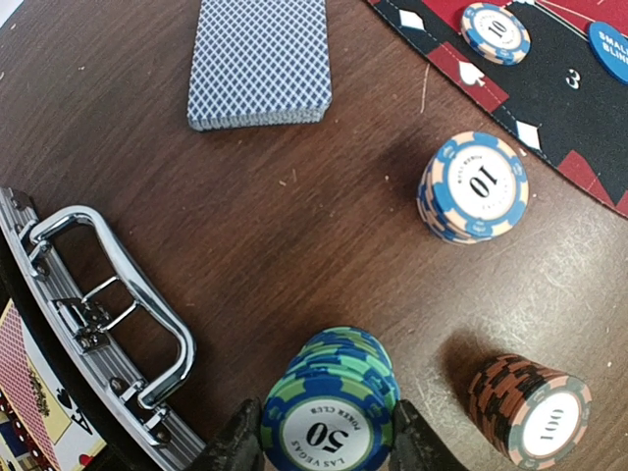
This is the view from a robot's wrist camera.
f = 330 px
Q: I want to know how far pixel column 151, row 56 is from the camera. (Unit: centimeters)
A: The depth is 14.9 cm.
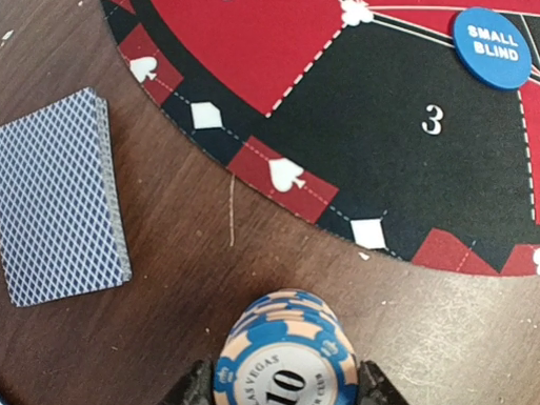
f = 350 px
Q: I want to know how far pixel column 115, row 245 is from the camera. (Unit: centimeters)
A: The depth is 12.8 cm.
